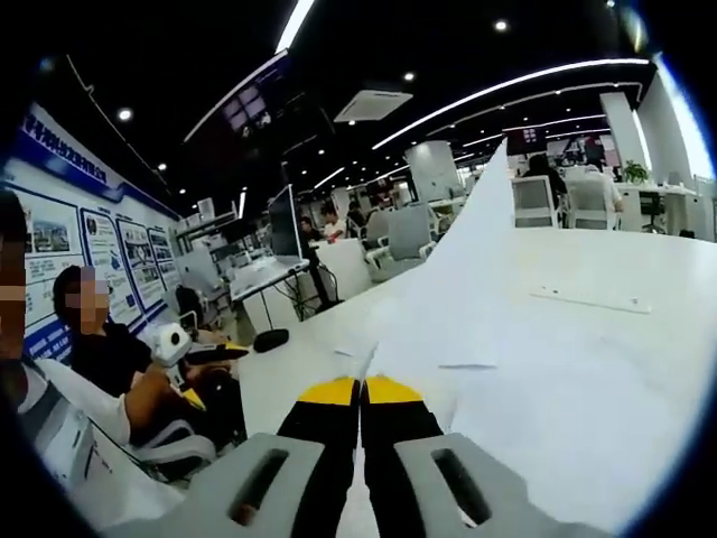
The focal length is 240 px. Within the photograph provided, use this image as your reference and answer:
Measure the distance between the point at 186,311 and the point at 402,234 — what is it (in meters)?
2.61

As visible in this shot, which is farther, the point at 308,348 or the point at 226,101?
the point at 226,101

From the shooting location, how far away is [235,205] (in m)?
4.38

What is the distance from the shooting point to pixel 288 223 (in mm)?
727

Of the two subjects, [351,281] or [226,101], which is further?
[351,281]

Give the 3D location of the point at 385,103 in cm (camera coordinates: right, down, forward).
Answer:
(39.4, -246.6, 279.6)

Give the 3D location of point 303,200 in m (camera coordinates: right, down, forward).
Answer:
(-1.233, -1.587, 4.929)

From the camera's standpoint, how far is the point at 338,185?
506.5 cm

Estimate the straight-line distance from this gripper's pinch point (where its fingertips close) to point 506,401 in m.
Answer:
0.21

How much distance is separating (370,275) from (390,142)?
13.665 ft

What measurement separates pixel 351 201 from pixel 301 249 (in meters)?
4.39

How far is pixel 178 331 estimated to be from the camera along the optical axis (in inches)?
13.12

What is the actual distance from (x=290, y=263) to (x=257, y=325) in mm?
1293

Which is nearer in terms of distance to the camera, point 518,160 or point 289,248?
point 289,248

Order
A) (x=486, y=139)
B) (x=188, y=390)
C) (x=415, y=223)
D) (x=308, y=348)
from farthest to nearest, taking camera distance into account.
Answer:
(x=486, y=139), (x=415, y=223), (x=308, y=348), (x=188, y=390)

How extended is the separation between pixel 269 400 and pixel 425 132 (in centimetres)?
604.9

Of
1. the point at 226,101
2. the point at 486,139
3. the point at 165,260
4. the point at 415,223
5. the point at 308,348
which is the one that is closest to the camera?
the point at 308,348

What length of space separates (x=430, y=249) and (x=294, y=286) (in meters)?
1.21

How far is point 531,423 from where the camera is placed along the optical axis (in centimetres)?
16.1

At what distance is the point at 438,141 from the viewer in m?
4.96

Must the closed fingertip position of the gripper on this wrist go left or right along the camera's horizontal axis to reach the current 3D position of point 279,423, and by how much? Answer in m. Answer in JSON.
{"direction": "left", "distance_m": 0.129}

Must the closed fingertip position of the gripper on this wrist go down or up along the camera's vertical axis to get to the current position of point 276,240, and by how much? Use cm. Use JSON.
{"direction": "up", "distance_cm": 18.5}

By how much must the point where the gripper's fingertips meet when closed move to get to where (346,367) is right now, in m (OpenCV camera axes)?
(-0.033, 0.111, 0.261)

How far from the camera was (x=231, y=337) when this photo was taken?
2.69m

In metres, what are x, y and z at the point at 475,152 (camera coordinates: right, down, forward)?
(2.987, -3.055, 4.956)

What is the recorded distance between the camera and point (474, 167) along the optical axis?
5046 mm

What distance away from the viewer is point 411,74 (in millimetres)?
2175
